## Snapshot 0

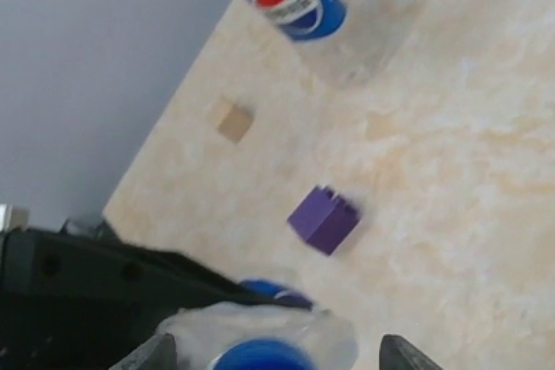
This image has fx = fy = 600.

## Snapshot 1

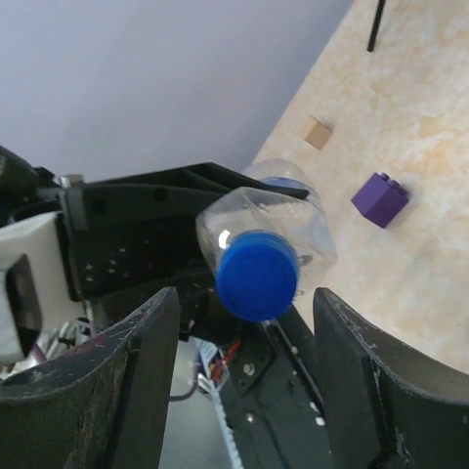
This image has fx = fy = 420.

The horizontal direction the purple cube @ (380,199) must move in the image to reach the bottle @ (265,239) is left.
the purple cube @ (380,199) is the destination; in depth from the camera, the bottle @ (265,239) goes farther
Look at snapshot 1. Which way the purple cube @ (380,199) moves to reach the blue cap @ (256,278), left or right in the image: left.
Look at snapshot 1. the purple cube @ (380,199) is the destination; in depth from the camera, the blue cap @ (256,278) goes farther
